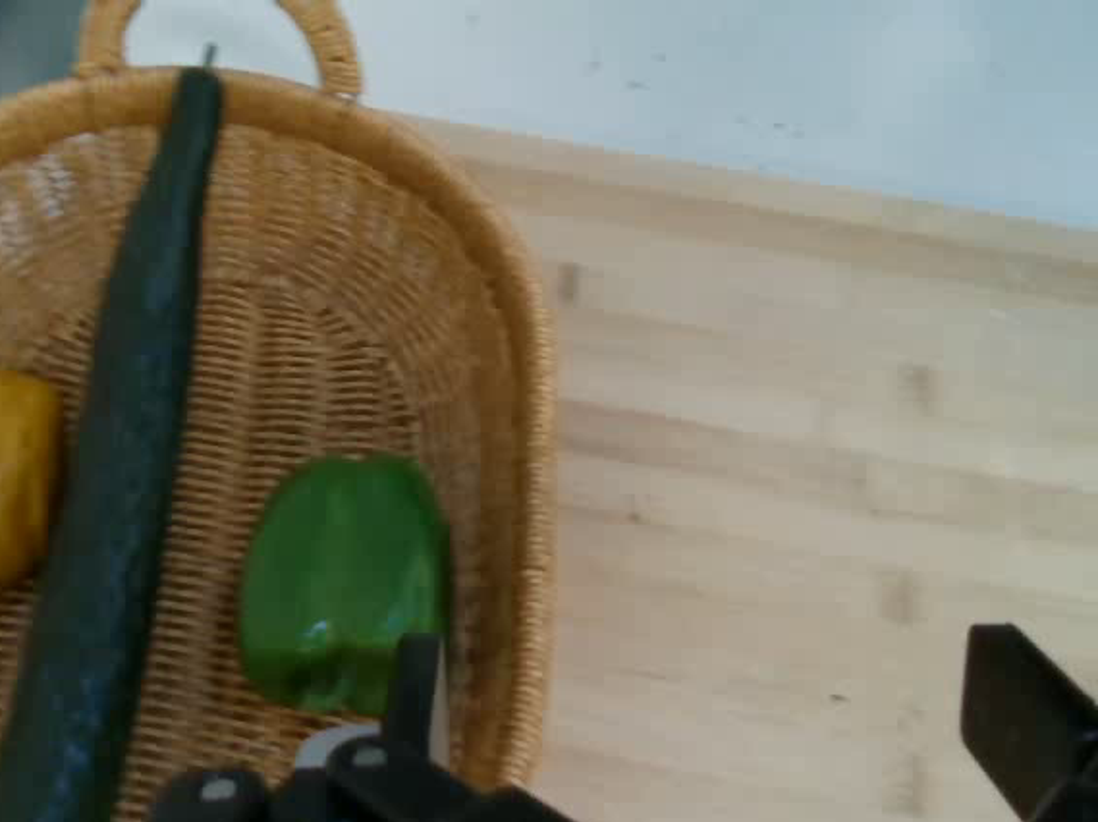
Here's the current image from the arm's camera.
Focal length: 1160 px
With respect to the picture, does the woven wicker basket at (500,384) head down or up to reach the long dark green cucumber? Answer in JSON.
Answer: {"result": "down"}
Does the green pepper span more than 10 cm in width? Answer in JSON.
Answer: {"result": false}
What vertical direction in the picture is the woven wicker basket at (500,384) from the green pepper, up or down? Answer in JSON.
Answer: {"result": "up"}
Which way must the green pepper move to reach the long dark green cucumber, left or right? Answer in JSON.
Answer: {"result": "left"}
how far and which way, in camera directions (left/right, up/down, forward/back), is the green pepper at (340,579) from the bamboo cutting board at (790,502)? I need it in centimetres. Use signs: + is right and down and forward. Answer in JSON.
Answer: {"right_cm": -17.0, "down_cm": 2.0, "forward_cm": -12.0}
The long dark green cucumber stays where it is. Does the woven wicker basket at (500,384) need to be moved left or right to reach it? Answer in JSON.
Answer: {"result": "left"}
